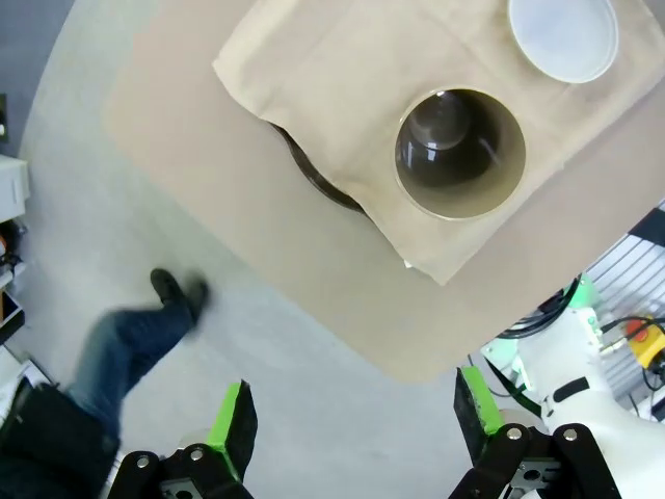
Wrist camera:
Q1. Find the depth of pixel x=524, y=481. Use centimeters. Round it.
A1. 9 cm

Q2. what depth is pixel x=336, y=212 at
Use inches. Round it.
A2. 17 in

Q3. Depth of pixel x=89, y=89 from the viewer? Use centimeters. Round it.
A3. 130 cm

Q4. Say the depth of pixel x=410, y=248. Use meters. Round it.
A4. 0.40 m

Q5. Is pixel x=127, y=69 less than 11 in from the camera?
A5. no

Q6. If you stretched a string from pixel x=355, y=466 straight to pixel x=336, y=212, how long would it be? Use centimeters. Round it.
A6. 214 cm

